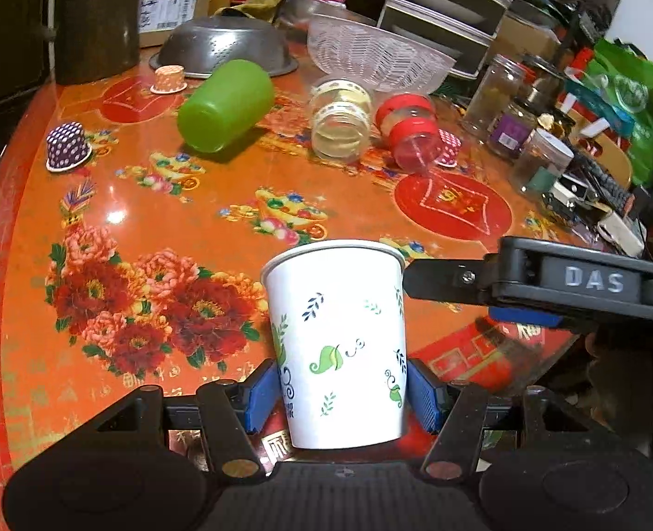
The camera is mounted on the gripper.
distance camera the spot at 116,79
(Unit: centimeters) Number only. 39.2
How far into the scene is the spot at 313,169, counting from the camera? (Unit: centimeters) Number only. 31.7
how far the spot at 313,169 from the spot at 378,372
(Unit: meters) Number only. 0.233
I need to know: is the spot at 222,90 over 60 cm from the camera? No.
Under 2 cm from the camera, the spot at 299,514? No.
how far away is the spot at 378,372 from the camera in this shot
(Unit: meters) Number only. 0.127
